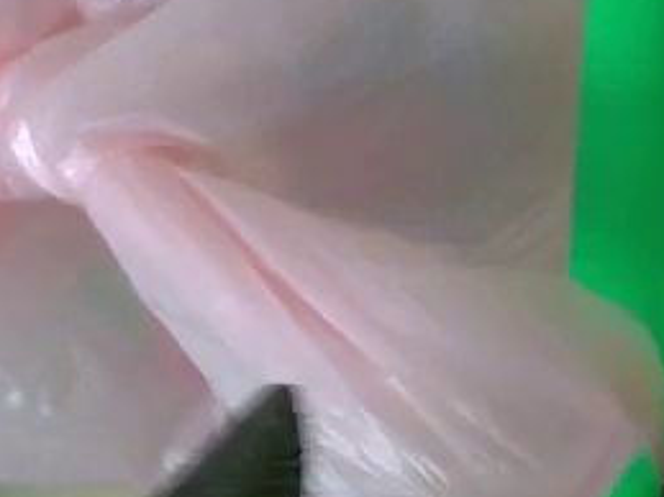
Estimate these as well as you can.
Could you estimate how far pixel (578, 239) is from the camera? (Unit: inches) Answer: 6.2 inches or so.
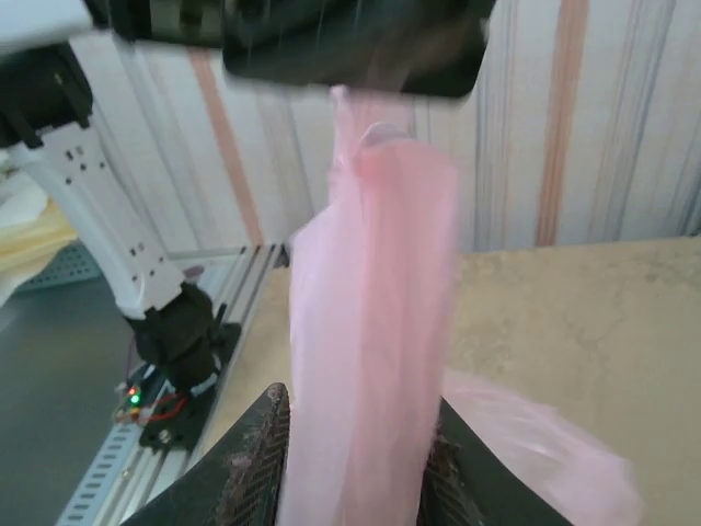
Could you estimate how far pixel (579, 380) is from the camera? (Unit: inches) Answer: 18.9 inches or so.
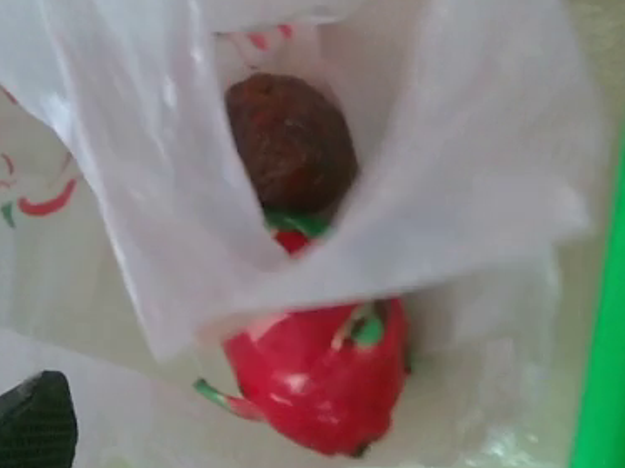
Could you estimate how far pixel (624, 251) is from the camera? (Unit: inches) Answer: 8.8 inches or so.
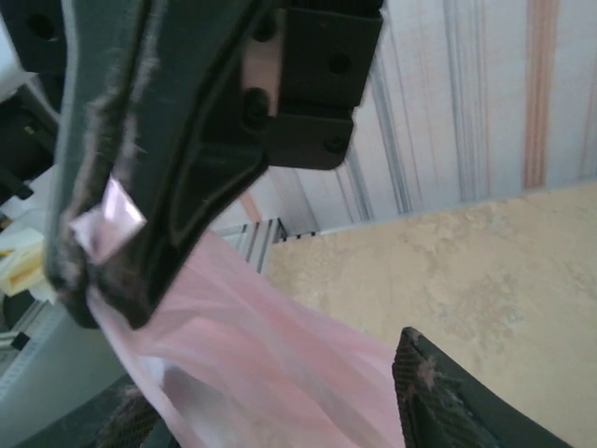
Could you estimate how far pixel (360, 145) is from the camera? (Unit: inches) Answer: 25.3 inches or so.
